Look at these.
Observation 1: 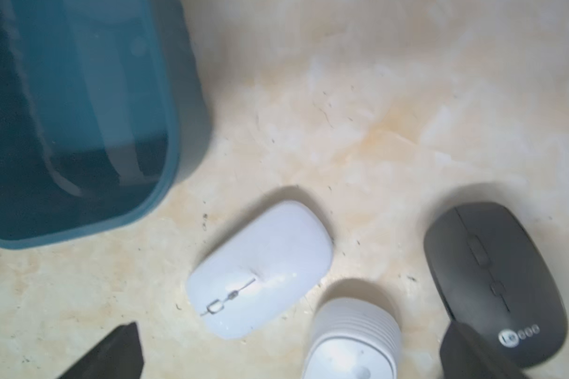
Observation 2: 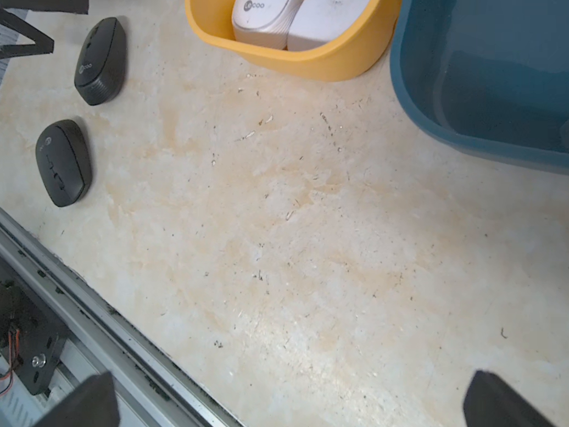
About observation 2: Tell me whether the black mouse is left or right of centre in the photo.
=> left
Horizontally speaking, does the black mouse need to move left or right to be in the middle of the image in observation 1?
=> left
